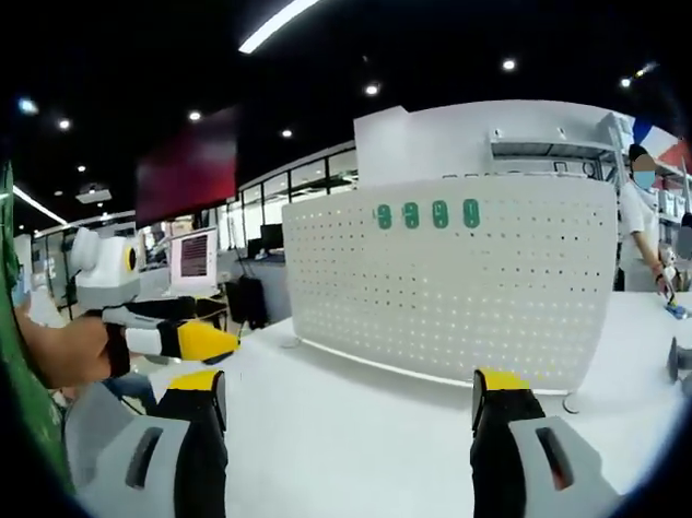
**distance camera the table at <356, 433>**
approx. 281 millimeters

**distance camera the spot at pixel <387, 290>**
approx. 430 millimeters

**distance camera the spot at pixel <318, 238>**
approx. 515 millimeters

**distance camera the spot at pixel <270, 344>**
approx. 594 millimeters

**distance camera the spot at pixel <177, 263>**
approx. 809 millimeters

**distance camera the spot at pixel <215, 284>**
approx. 745 millimeters

